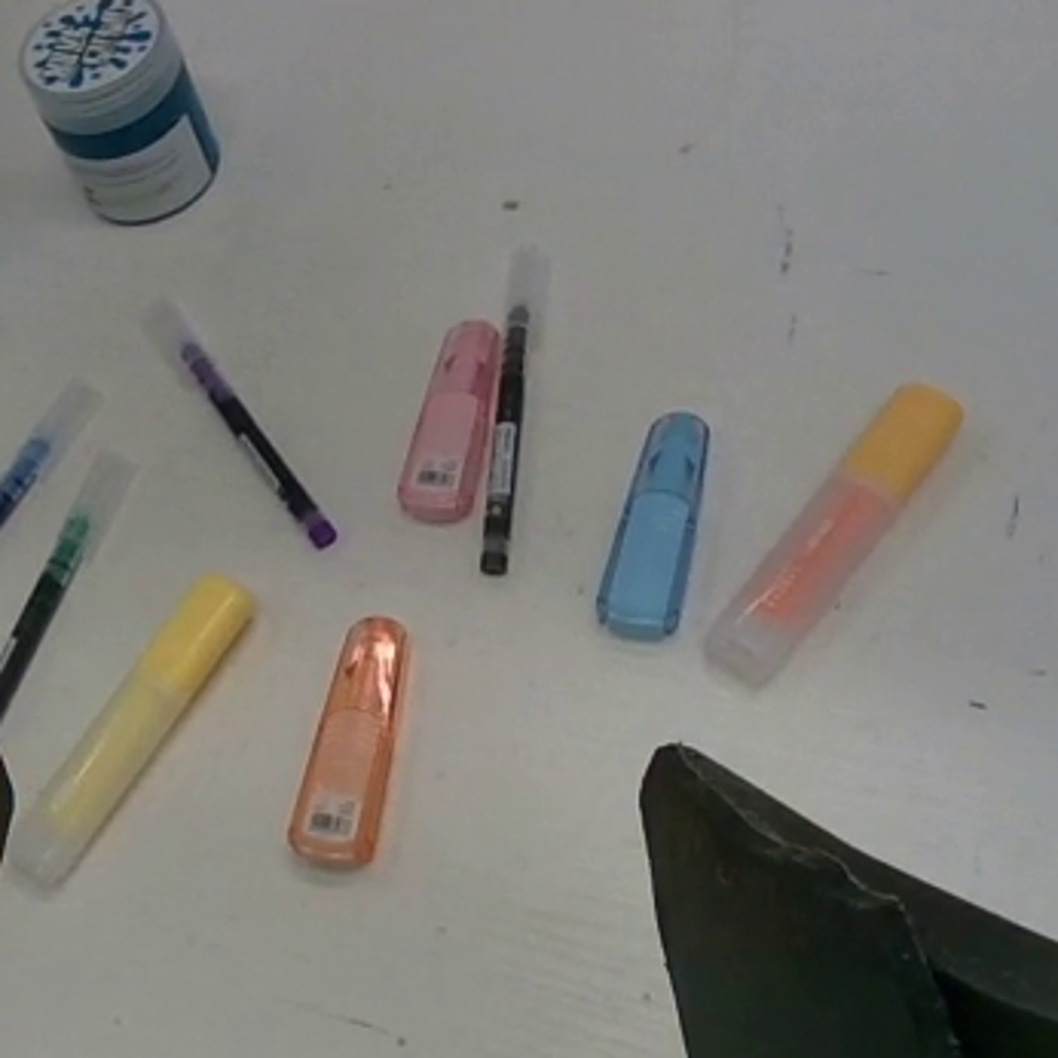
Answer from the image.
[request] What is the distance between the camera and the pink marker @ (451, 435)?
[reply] 0.431 m
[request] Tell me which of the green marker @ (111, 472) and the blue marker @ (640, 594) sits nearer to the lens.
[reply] the blue marker
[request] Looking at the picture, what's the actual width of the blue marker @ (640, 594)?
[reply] 0.024 m
